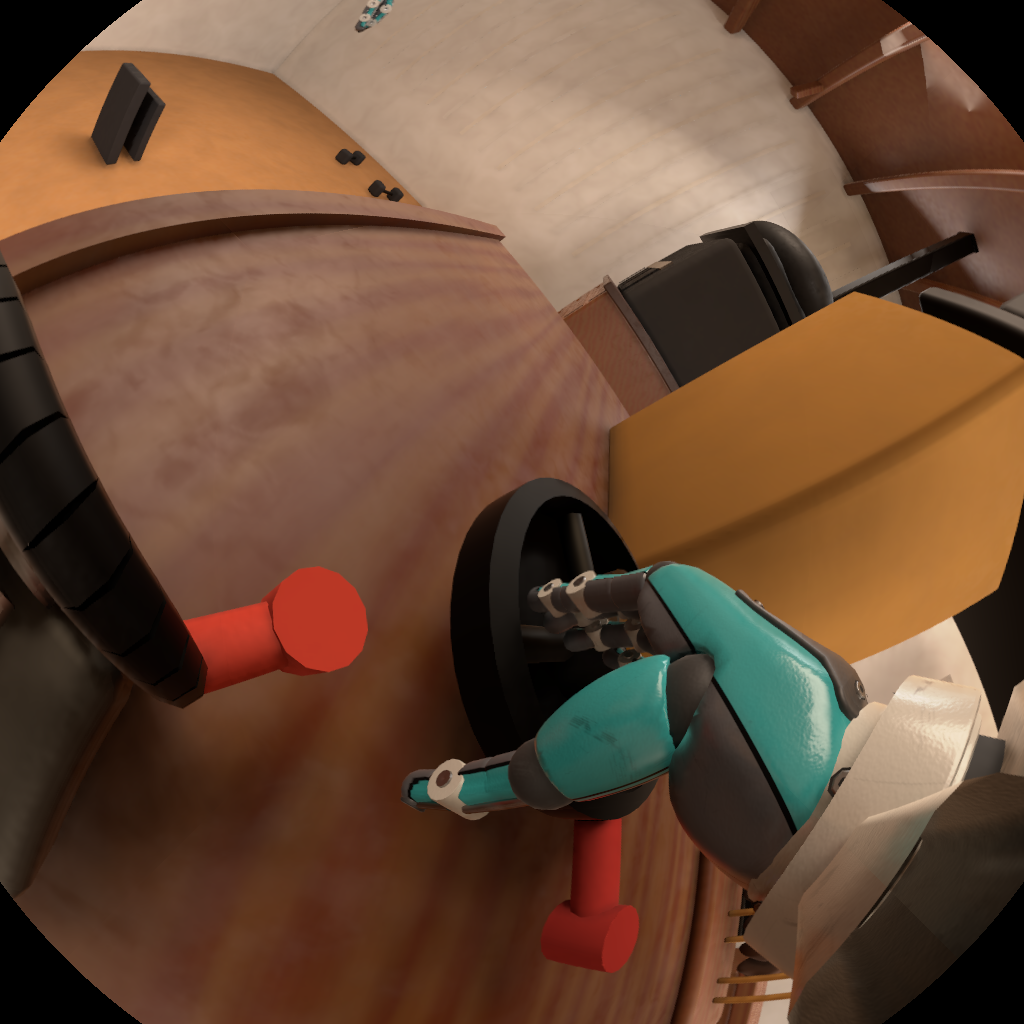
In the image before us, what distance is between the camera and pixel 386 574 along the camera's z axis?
19.2 cm

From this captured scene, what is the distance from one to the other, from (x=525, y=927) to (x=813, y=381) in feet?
2.01

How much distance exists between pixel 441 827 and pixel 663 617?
17.1 centimetres

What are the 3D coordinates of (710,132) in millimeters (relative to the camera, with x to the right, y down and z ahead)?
(1976, -3779, 2040)

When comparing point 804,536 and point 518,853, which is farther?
point 804,536

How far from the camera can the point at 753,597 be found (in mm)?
352

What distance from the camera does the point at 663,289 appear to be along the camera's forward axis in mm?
1879

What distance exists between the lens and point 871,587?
0.981 feet

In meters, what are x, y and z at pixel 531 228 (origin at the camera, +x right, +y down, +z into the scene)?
(0.203, -2.944, 3.193)

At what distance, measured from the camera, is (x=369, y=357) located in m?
0.25

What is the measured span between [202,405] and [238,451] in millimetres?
31

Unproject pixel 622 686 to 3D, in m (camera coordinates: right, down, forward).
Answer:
(0.017, 0.027, 0.052)

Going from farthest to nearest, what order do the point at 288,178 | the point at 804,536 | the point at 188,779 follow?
the point at 288,178, the point at 804,536, the point at 188,779

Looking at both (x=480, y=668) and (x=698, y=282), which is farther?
(x=698, y=282)

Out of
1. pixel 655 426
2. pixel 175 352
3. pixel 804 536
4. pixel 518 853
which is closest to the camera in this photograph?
pixel 175 352

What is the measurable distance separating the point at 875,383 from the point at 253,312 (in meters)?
0.58

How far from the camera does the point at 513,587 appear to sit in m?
0.14

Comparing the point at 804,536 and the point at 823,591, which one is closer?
the point at 804,536

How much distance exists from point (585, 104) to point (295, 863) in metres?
4.77

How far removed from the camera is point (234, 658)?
6.5 centimetres

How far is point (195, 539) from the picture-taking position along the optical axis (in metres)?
0.12

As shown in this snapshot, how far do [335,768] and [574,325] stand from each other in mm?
2302

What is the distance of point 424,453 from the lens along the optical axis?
10.05 inches
